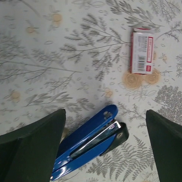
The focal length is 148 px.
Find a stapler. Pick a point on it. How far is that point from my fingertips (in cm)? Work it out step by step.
Where the fingertips would meet: at (104, 111), depth: about 14.9 cm
Stapler: at (106, 148), depth: about 24.2 cm
Ahead = object depth - fingertip depth = 24.2 - 14.9 = 9.3 cm
Right of the fingertips: about -0.1 cm
Down from the fingertips: about 7.2 cm
Distance = sqrt(ahead^2 + right^2 + down^2) = sqrt(9.3^2 + (-0.1)^2 + 7.2^2) = 11.8 cm
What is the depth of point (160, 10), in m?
0.262
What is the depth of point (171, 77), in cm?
28.9
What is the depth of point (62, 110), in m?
0.142
